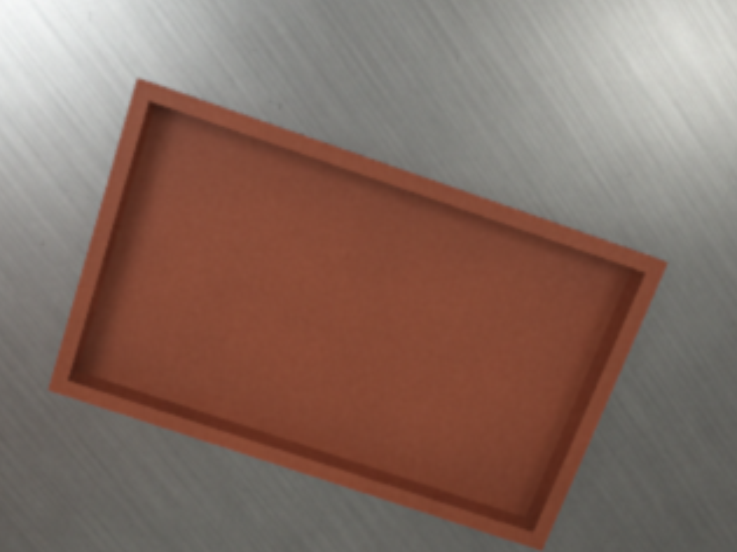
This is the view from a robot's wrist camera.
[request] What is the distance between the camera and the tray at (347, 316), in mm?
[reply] 283 millimetres
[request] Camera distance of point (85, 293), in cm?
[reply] 26.5 centimetres
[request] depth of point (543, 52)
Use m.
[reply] 0.276 metres
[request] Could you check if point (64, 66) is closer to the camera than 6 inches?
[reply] No
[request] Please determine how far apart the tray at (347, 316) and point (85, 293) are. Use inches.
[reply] 3.4 inches
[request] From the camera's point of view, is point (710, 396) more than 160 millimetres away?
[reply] Yes
